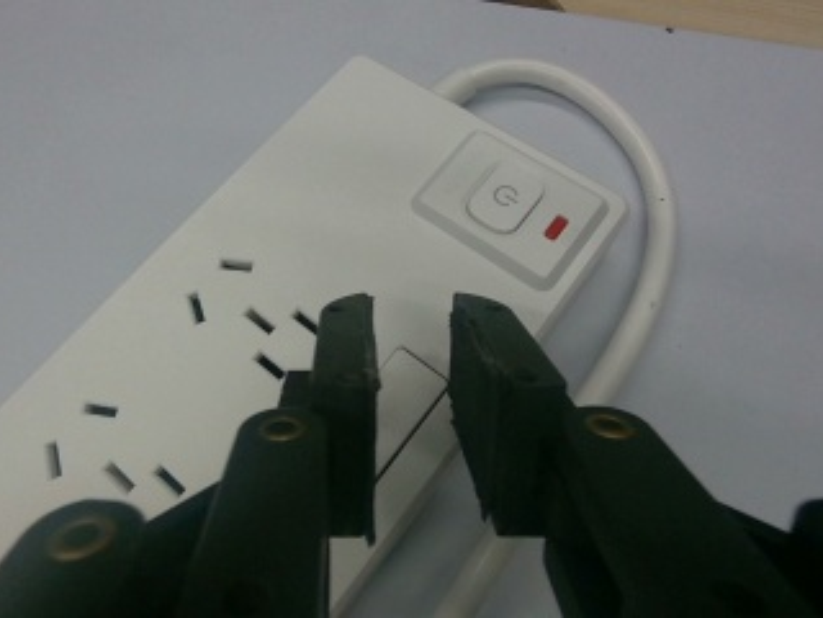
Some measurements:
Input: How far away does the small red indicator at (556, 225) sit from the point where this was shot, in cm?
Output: 12.6
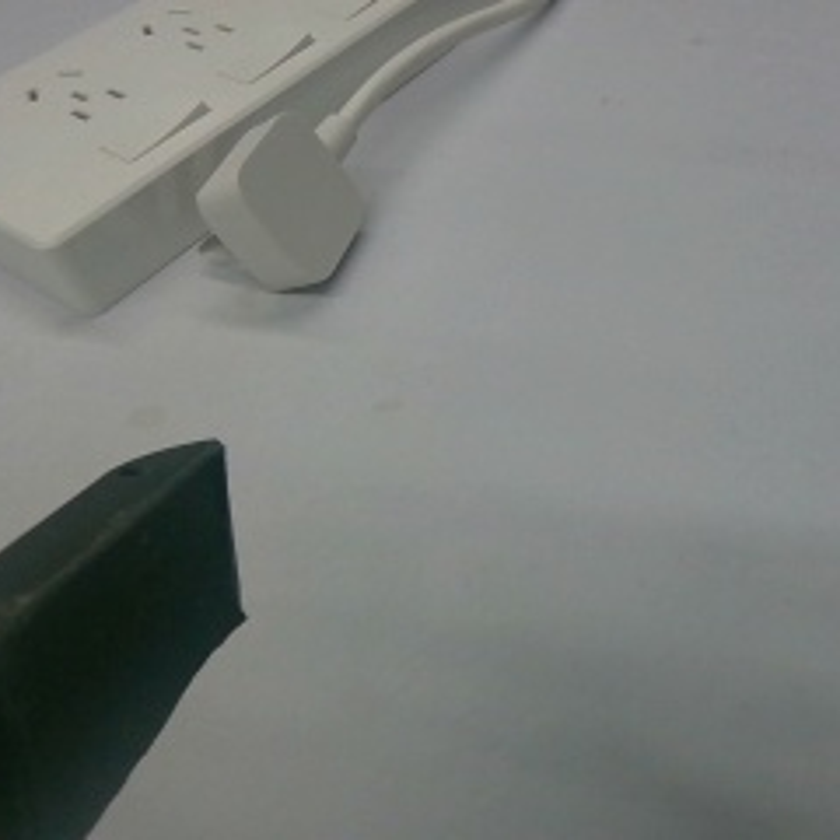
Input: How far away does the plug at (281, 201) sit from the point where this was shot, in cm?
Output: 19.0
